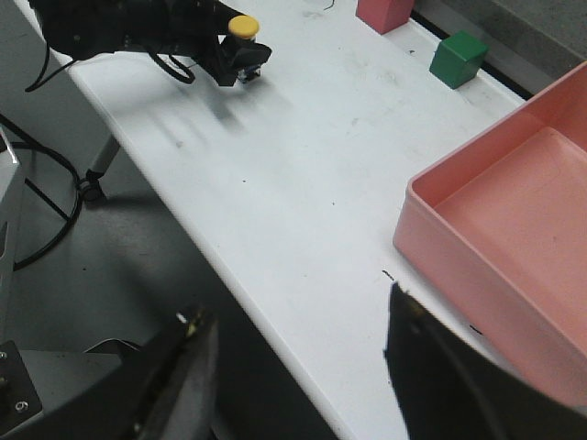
find the forward offset of the pink bin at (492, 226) from the fingertips along the gripper's pointing direction
[mm] I'd say 365 millimeters.
Looking at the image, how far left or right of the fingertips is the pink bin (mm)? Probably 216 millimeters to the right.
